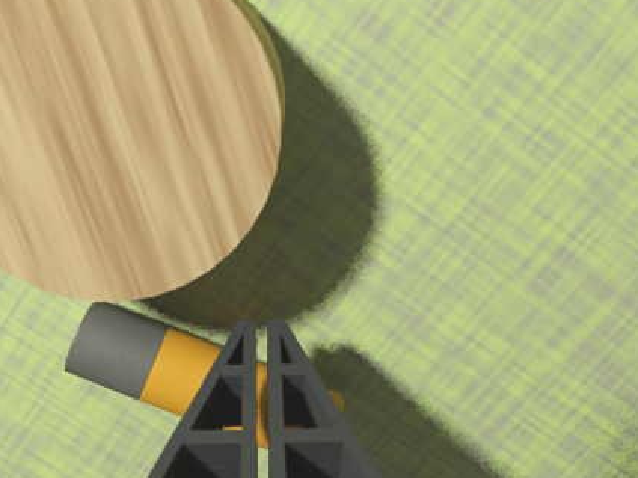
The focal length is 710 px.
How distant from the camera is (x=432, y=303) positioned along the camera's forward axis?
137mm

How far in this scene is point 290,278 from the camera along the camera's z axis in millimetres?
135

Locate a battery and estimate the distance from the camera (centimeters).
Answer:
(151, 362), 12.5 centimeters

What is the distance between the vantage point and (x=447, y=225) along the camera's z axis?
13.2 centimetres

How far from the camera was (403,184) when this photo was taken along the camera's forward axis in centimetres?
12.9

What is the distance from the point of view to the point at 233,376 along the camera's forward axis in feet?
0.349

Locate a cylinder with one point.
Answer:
(97, 113)

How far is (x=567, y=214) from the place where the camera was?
0.132 meters

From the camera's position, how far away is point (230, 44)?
3.74 inches
